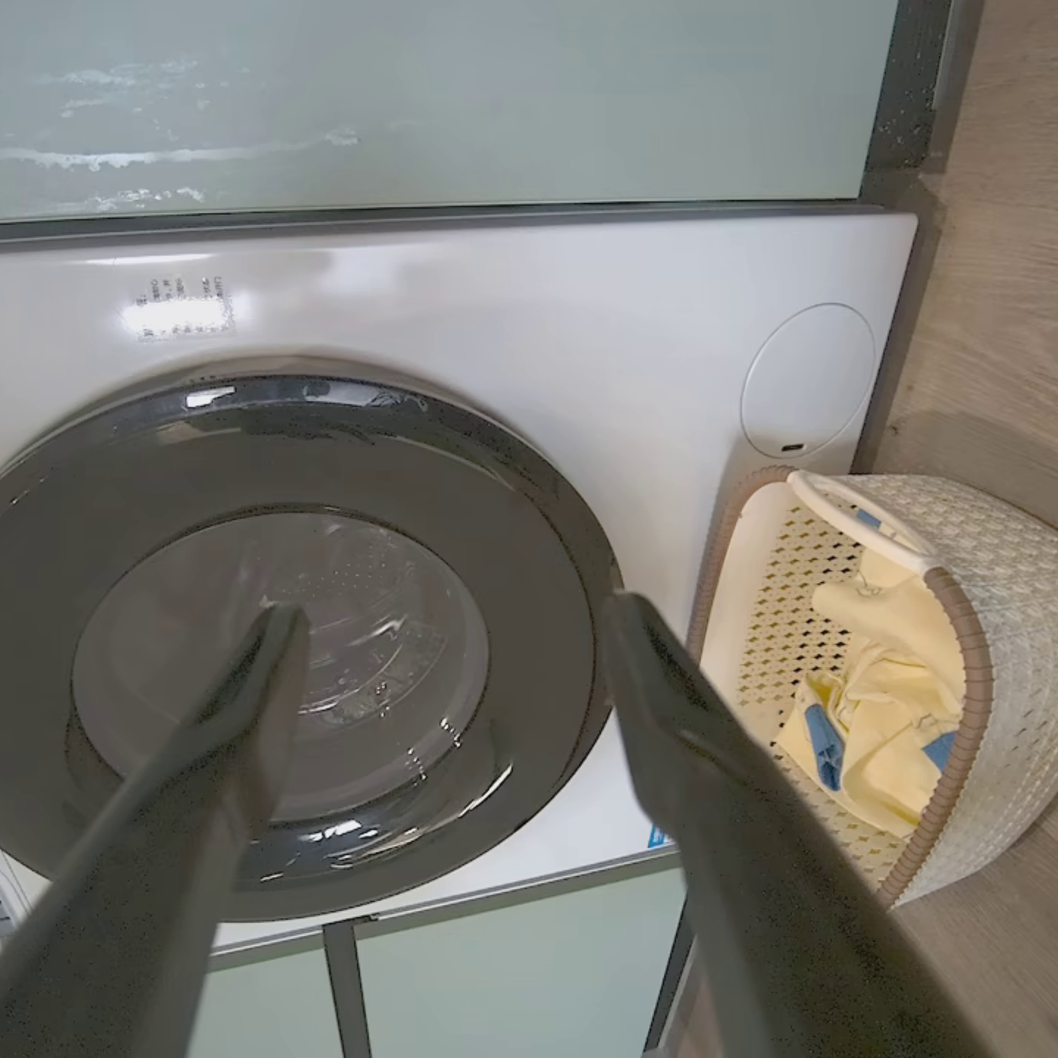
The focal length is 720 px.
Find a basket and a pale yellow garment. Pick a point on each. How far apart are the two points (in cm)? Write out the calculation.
Basket: pixel (1039, 607), depth: about 35.7 cm
Pale yellow garment: pixel (889, 703), depth: about 47.1 cm
Gap in the image plane: about 7.6 cm
Depth gap = 47.1 - 35.7 = 11.4 cm
Distance = sqrt(gap in the image plane^2 + depth gap^2) = sqrt(7.6^2 + 11.4^2) = 13.7 cm
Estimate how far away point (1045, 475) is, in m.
0.43
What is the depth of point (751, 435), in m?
0.52
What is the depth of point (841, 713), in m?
0.52
